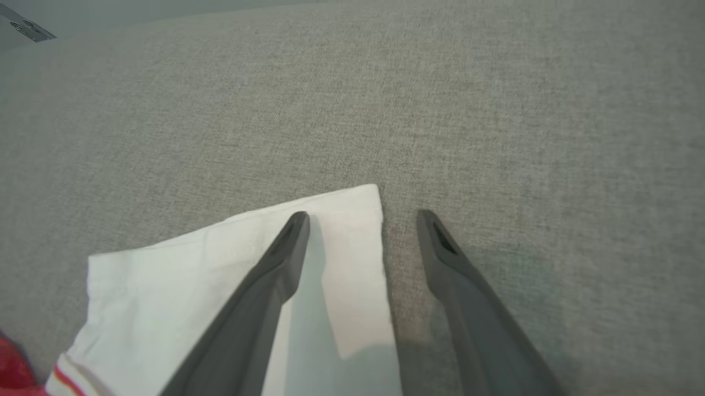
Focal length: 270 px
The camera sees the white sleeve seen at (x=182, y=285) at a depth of 12.2 cm.
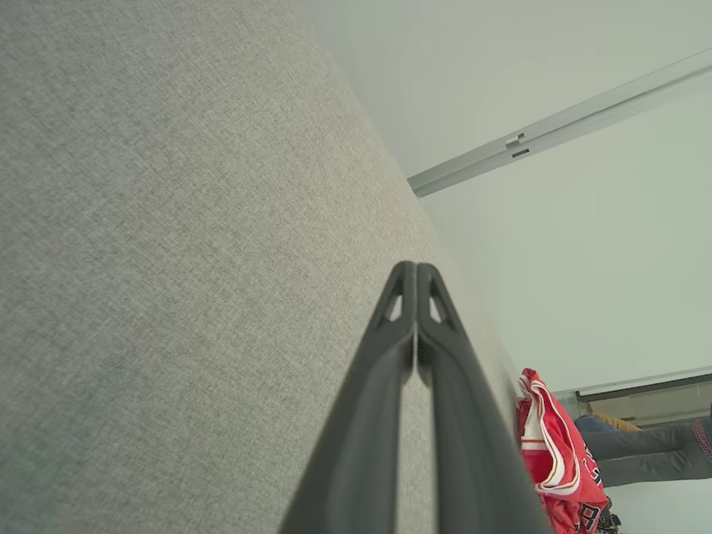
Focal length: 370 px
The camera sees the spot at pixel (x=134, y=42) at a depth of 16.7 cm.
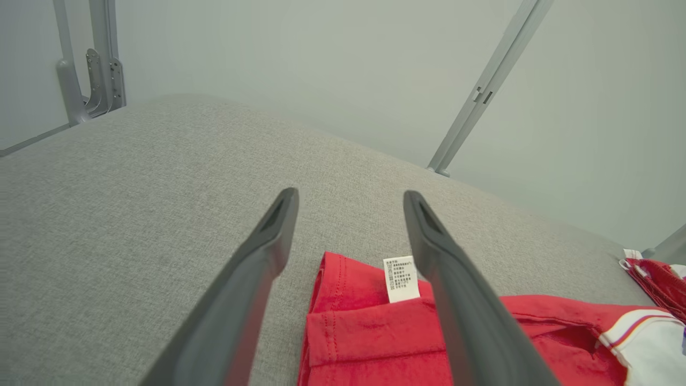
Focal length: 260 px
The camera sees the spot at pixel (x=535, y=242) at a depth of 37.1 cm.
